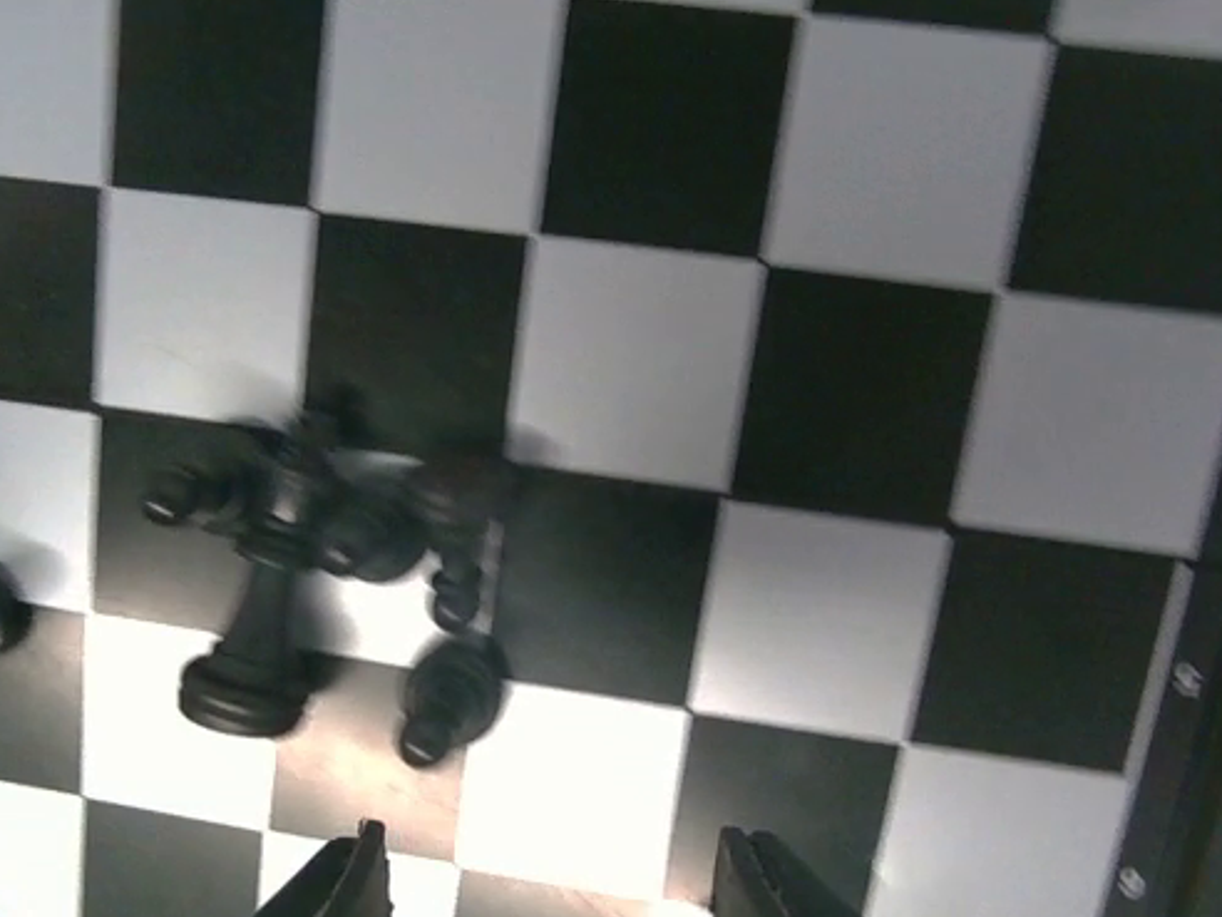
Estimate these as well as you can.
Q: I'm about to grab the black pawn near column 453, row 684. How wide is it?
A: 14 mm
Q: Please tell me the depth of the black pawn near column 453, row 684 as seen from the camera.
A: 138 mm
